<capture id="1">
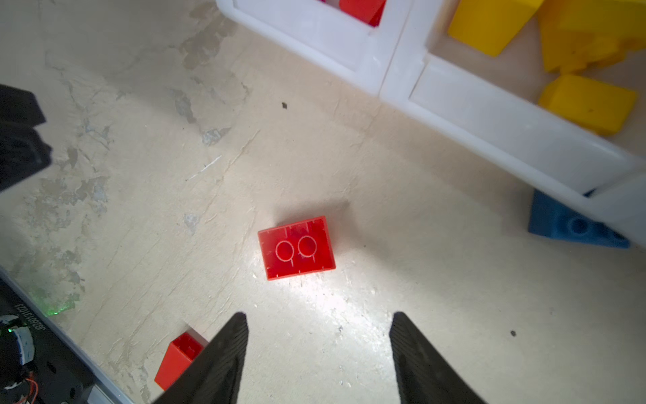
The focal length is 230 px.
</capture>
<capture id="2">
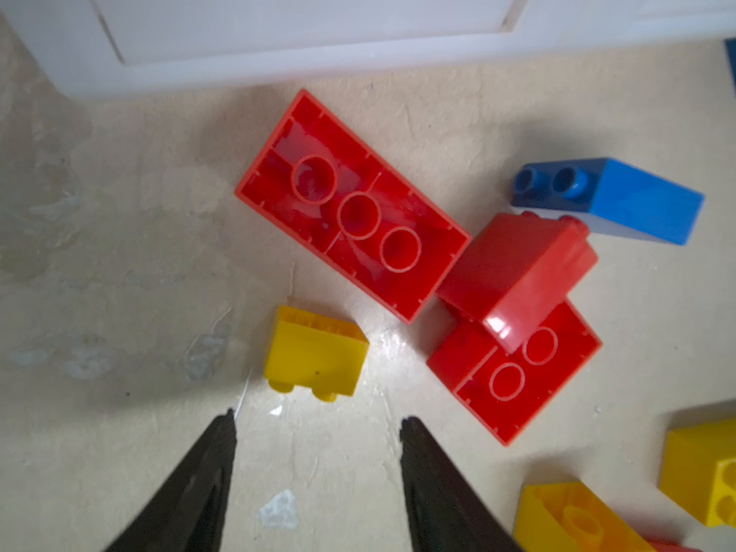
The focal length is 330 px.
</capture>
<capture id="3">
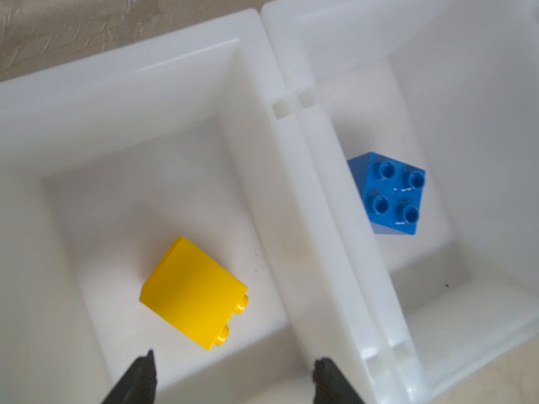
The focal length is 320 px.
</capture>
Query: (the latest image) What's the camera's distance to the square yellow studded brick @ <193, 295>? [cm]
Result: 14.2 centimetres
